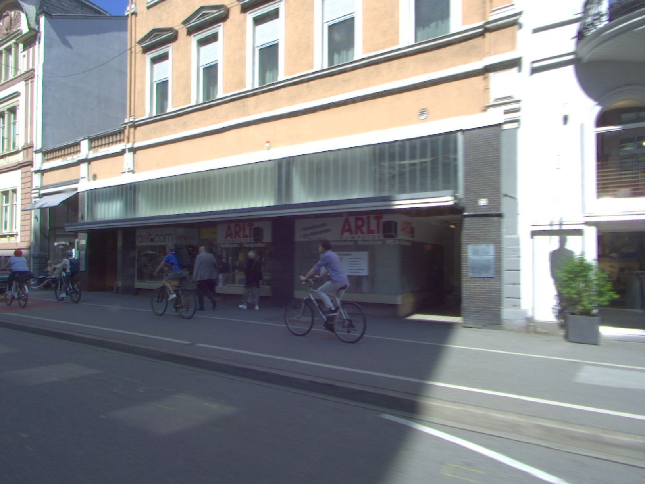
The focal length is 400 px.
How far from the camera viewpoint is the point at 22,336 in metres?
7.85

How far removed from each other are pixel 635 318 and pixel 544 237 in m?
5.68

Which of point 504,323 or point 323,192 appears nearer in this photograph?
point 504,323

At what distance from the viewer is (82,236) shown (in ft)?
55.4

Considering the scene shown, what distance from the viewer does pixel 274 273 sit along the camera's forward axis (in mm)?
11657

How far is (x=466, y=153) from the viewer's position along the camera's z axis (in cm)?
908

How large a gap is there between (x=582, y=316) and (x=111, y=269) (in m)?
17.4

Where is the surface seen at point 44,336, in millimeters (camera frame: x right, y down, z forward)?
(-5783, 1890, 8071)

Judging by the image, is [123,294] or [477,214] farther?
[123,294]

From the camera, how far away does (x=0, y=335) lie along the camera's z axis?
795cm

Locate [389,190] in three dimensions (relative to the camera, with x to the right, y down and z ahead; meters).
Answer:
(1.67, -1.25, 9.99)

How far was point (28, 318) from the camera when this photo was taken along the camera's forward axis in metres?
9.59

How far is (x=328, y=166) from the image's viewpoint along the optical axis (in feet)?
39.2

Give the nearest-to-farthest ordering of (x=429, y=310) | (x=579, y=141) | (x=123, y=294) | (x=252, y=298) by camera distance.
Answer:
(x=579, y=141) → (x=252, y=298) → (x=429, y=310) → (x=123, y=294)

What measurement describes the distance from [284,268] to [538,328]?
21.3 ft

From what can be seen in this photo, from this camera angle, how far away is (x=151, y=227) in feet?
46.7

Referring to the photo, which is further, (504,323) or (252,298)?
(252,298)

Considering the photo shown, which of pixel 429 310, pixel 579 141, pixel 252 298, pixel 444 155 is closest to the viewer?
pixel 579 141

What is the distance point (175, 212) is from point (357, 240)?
277 inches

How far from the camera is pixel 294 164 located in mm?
11536

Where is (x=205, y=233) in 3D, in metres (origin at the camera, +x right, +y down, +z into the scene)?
(-4.30, -0.30, 14.48)

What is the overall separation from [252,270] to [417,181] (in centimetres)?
507

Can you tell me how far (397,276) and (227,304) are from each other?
5.48m
